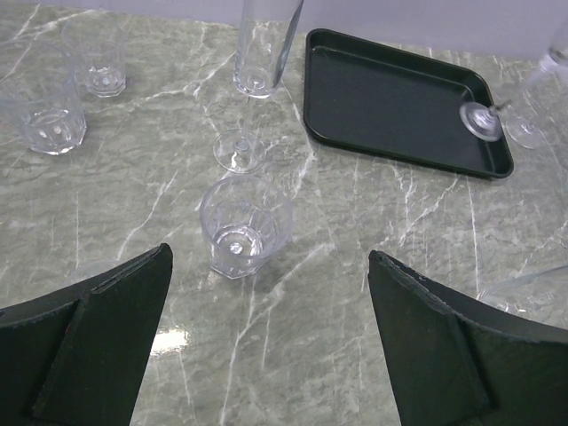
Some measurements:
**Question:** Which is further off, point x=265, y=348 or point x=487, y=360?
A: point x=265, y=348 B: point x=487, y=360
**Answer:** A

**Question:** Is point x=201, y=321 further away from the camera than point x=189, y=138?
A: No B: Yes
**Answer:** A

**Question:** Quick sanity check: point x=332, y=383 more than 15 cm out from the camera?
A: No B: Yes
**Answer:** B

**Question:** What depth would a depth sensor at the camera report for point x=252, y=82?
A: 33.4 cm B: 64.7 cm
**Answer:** A

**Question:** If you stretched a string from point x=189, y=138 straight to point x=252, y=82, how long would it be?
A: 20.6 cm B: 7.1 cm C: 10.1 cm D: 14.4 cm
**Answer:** D

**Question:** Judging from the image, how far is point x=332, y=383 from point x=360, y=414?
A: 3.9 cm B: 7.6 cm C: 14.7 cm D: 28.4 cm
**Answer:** A

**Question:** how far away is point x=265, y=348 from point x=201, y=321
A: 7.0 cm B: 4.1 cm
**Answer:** A

